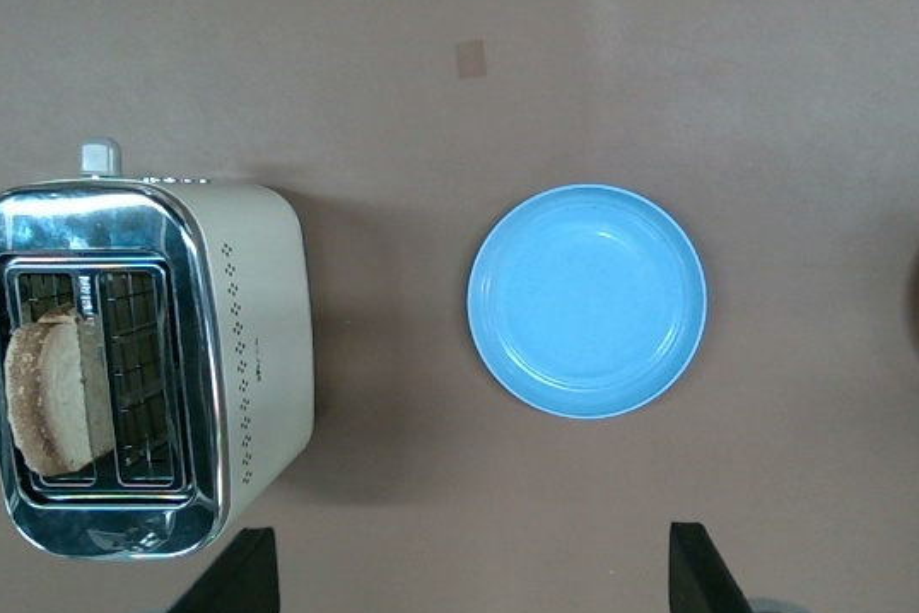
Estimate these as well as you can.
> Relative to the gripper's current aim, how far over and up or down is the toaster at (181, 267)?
0.196 meters left; 0.053 meters up
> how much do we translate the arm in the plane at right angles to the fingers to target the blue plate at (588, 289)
0.068 meters right; 0.025 meters up
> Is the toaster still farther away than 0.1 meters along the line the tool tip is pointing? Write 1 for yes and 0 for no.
1
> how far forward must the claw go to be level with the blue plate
0.406 meters
